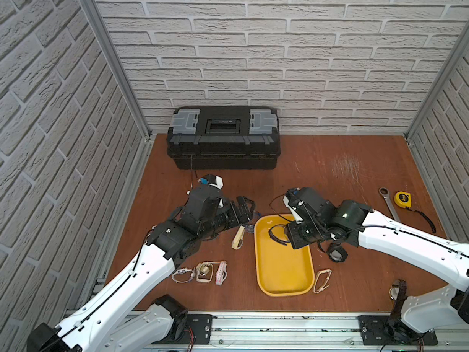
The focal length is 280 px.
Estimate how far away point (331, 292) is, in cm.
82.3
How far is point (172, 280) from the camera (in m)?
0.827
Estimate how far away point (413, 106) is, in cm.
116.6
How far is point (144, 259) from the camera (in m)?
0.495
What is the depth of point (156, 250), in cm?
51.0
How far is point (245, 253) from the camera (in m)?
0.899
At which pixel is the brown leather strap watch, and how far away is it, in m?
(398, 291), 0.780 m
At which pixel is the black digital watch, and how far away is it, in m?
(336, 253), 0.847 m
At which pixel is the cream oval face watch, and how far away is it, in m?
(322, 283), 0.834 m
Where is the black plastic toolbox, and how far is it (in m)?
(214, 137), 0.973 m
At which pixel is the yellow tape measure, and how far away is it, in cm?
(403, 199), 99.7 cm
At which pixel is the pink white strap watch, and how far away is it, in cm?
(221, 274), 81.7 cm
